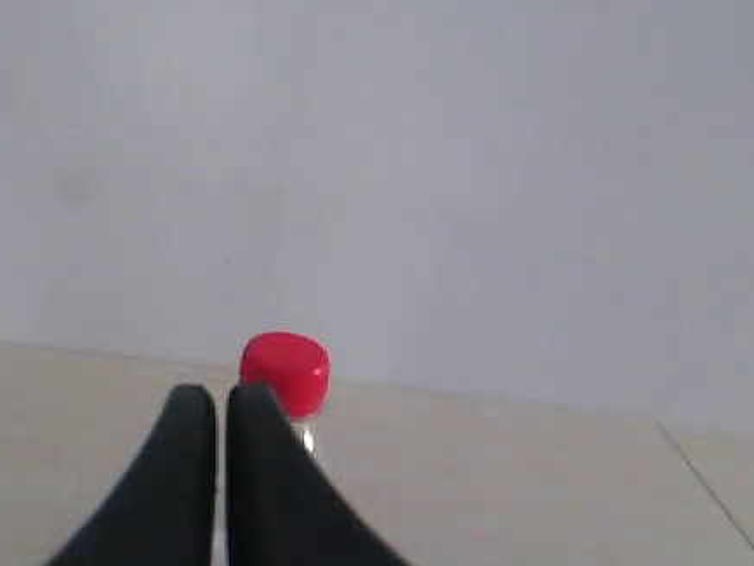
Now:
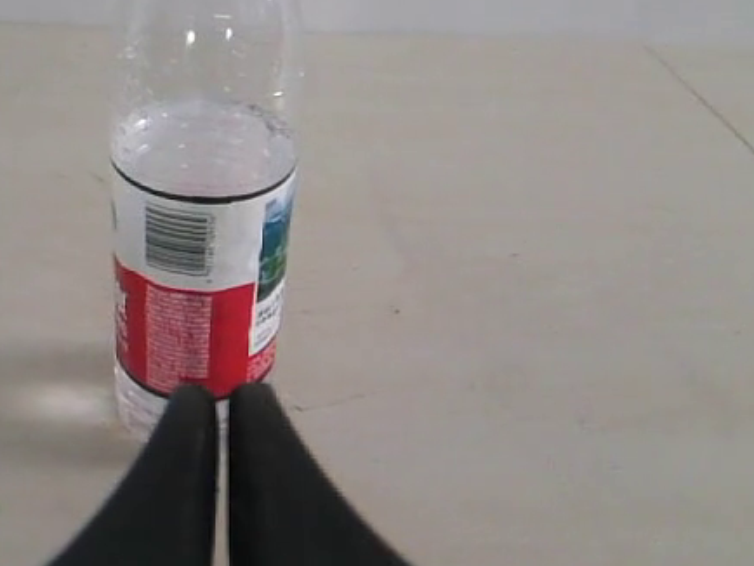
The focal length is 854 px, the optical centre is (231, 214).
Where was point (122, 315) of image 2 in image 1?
out of view
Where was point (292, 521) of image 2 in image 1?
on the gripper
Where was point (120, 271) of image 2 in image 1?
out of view
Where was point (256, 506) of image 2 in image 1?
on the gripper
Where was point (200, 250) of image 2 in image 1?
out of view
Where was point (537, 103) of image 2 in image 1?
[553, 480]
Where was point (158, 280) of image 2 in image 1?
out of view
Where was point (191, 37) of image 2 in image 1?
hidden
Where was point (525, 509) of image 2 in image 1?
out of view
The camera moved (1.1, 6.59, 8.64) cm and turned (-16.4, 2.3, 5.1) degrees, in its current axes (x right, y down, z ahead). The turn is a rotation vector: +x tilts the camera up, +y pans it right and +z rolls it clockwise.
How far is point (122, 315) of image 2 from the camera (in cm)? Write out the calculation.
Match in image 1: out of view, so can't triangulate
Estimated depth: about 31.3 cm
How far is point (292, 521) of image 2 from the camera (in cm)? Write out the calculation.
Match in image 1: it moves with the camera, so can't triangulate
Estimated depth: about 8.1 cm
